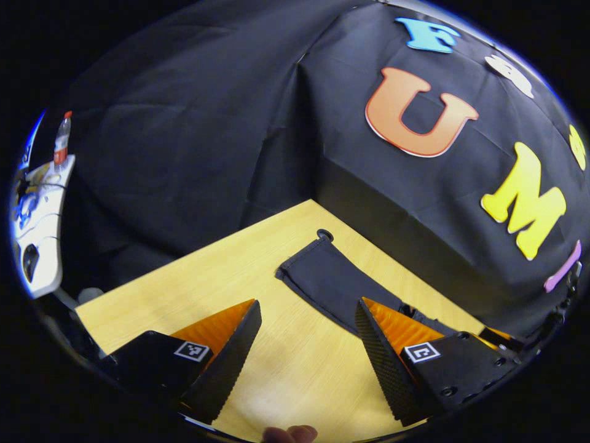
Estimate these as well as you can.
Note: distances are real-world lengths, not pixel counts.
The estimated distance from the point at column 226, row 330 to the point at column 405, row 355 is 0.096 m.
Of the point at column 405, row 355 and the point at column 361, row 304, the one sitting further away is the point at column 361, row 304.
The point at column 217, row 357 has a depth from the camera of 0.067 m.
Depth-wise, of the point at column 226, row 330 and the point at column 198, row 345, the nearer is the point at column 198, row 345.
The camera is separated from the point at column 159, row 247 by 0.737 m.
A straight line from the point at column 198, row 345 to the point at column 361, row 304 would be 0.110 m long.
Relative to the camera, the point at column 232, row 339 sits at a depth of 0.085 m.
